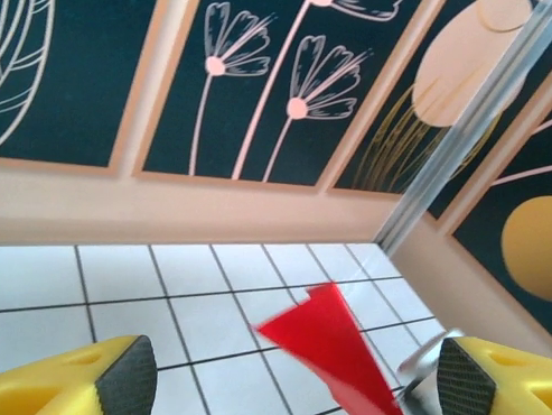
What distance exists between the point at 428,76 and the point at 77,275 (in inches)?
23.83

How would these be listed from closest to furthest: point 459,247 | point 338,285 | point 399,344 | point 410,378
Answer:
point 410,378
point 399,344
point 338,285
point 459,247

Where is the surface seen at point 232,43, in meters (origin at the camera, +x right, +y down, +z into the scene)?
(-0.052, -0.197, 0.528)

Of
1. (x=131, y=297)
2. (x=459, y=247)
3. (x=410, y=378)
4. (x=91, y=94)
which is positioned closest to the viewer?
(x=410, y=378)

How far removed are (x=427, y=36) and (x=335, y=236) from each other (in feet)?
1.354

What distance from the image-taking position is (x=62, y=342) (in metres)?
0.481

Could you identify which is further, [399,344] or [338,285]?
[338,285]

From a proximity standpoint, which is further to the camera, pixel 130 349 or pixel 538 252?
pixel 538 252

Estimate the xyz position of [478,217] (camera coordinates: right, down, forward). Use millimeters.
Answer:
(390, 18, 837)

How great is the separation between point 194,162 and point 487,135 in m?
0.564

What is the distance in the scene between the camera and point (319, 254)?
0.823 metres

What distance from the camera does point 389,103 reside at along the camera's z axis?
721 millimetres

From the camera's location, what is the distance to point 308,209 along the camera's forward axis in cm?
80.5

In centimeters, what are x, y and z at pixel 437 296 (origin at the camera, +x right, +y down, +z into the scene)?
(32.8, 18.1, 89.2)

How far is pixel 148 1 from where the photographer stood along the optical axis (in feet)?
1.498

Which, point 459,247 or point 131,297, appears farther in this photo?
point 459,247

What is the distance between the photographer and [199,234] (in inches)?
27.97

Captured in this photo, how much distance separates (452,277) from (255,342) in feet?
1.537

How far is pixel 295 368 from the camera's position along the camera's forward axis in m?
0.588

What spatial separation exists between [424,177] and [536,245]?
0.243m

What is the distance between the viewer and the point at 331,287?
338mm

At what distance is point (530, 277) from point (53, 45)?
789 millimetres

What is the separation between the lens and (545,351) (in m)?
0.727
